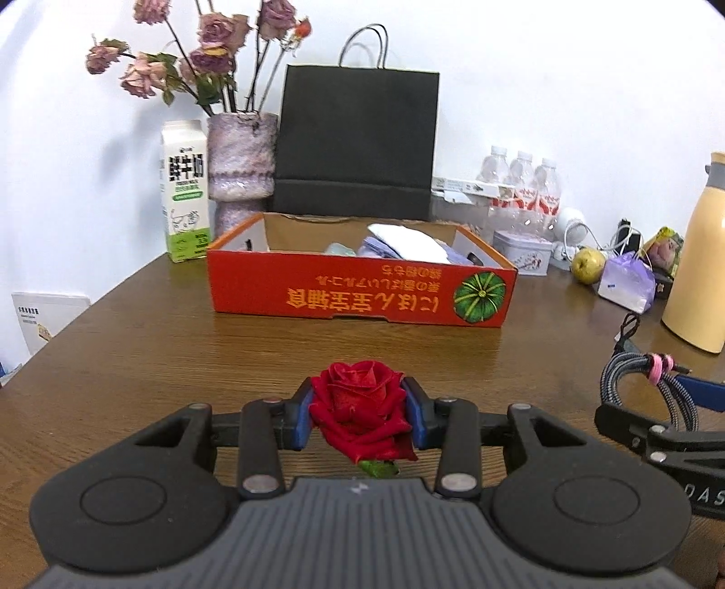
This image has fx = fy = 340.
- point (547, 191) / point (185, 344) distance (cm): 69.0
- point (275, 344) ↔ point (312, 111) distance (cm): 38.3
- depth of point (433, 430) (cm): 10.1
